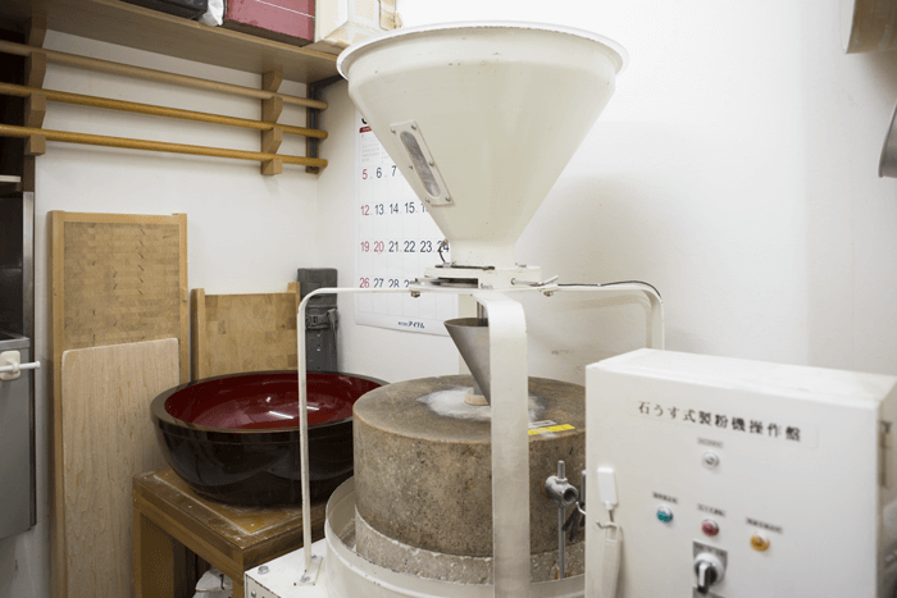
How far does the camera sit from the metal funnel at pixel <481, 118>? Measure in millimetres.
The camera is 1059 mm from the metal funnel at pixel <481, 118>.
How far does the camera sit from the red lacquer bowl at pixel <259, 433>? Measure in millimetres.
The camera is 1325 mm from the red lacquer bowl at pixel <259, 433>.
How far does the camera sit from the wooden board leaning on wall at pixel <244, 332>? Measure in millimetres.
The camera is 2002 mm from the wooden board leaning on wall at pixel <244, 332>.
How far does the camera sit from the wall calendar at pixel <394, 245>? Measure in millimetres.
The camera is 1930 mm from the wall calendar at pixel <394, 245>.
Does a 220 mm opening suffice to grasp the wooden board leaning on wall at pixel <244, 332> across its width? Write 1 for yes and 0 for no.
0
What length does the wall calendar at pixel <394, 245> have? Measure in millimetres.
I'd say 613 mm.
